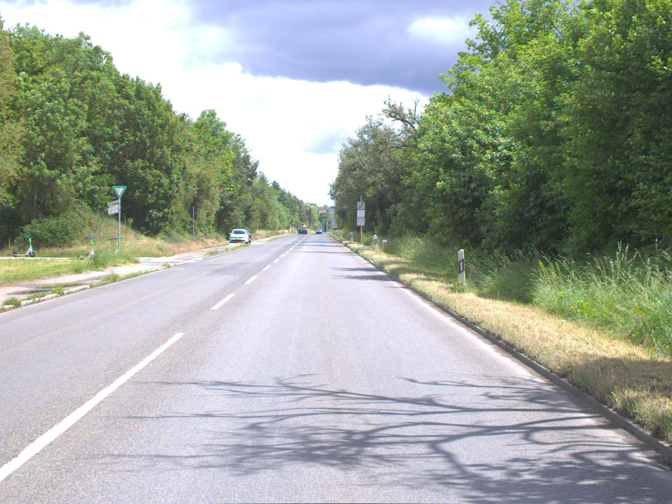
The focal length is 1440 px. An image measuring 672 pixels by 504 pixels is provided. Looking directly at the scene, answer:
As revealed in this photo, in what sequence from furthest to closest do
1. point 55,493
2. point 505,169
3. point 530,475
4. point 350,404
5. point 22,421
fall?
point 505,169 → point 350,404 → point 22,421 → point 530,475 → point 55,493

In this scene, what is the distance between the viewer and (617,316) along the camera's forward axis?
2157 cm

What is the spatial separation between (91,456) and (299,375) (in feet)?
18.1

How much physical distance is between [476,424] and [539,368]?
4.82 metres

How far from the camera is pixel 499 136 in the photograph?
4198cm

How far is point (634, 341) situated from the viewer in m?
18.8

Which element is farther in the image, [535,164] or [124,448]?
[535,164]

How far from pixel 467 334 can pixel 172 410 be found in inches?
380

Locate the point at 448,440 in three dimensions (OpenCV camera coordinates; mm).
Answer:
(817, 1358, 10436)

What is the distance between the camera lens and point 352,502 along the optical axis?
8023 millimetres

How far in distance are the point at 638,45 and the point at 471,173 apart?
13.6m

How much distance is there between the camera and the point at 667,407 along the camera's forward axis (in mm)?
10817

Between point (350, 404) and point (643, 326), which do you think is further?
point (643, 326)

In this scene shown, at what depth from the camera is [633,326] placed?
760 inches

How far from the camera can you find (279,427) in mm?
11149

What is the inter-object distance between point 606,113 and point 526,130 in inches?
245

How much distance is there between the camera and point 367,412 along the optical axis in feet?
39.5

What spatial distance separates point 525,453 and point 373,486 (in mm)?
1819

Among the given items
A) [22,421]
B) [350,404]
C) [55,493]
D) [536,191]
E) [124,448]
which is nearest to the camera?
[55,493]

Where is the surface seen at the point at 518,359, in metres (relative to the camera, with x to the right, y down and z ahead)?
(2.17, 1.26, 17.06)

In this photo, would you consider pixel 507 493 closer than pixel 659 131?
Yes

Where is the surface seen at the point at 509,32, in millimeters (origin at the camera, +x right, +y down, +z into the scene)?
(6505, -8152, 53898)

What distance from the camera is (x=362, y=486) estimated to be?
8.53 m
